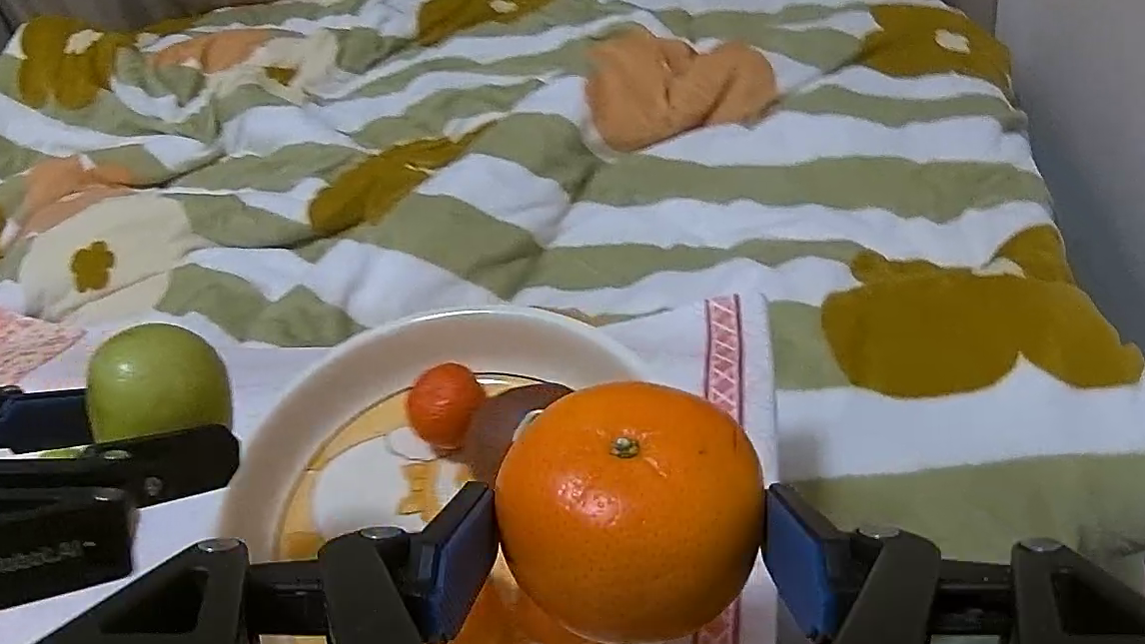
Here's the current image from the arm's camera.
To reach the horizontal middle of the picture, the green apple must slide right.
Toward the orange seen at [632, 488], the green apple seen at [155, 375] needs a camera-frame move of 14 centimetres to the right, 1 centimetre down and 6 centimetres back.
